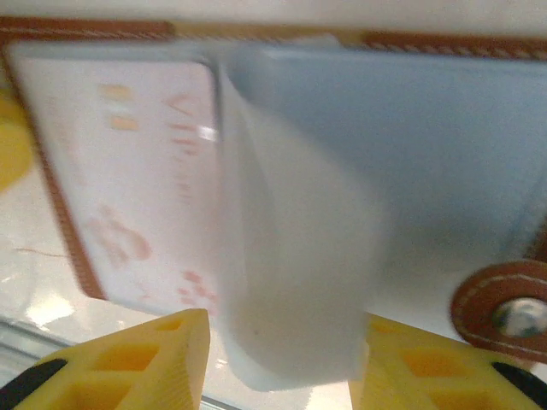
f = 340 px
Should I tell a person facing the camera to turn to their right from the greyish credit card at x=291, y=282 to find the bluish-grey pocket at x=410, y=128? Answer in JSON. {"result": "no"}
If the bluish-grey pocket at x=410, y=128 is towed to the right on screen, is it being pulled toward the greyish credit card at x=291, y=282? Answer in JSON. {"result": "no"}
